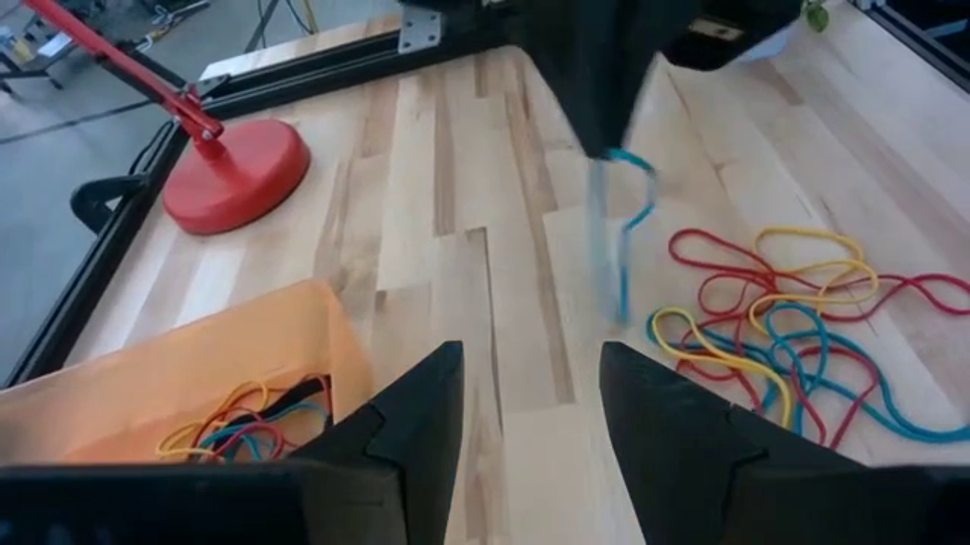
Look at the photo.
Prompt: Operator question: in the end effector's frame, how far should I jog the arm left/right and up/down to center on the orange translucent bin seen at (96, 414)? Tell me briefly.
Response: Move 27.1cm left and 14.0cm down.

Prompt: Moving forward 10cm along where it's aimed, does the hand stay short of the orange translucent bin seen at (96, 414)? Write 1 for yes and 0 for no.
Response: 1

